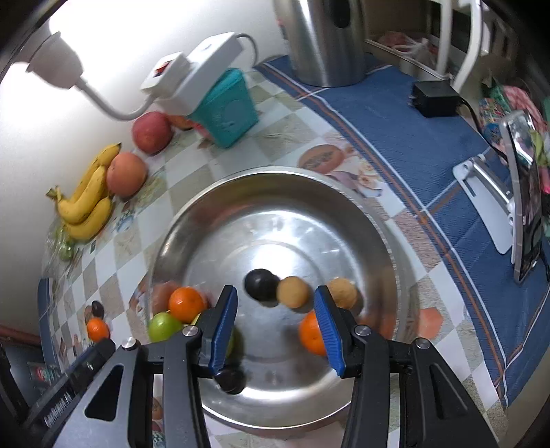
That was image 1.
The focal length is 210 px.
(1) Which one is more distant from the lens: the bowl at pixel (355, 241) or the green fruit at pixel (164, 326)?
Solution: the bowl
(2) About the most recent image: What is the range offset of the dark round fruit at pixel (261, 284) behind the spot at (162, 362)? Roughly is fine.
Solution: 11 centimetres
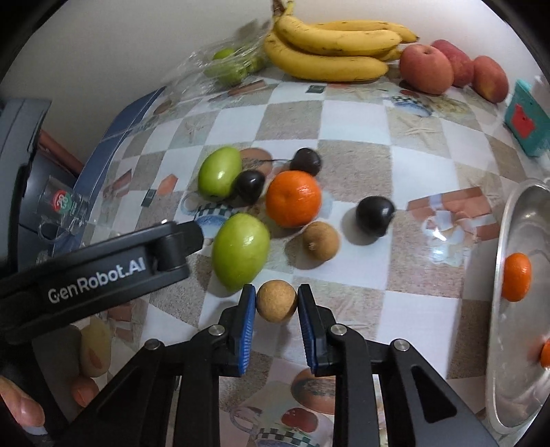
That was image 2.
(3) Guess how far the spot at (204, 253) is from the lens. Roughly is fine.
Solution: 18 centimetres
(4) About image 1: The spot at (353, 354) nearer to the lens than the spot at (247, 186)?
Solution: yes
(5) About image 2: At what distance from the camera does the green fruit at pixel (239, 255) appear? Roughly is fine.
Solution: 13 centimetres
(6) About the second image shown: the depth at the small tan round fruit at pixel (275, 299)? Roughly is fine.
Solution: 11 centimetres
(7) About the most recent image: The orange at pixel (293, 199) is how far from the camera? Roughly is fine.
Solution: 13 centimetres
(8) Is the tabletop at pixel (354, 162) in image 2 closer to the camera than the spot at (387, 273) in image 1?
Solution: no
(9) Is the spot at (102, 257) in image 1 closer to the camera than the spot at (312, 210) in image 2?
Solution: no
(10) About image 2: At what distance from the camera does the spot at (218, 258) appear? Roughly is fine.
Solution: 14 centimetres
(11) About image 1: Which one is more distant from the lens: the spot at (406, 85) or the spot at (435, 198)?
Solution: the spot at (406, 85)
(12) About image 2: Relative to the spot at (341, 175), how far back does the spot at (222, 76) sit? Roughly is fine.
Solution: 8 centimetres
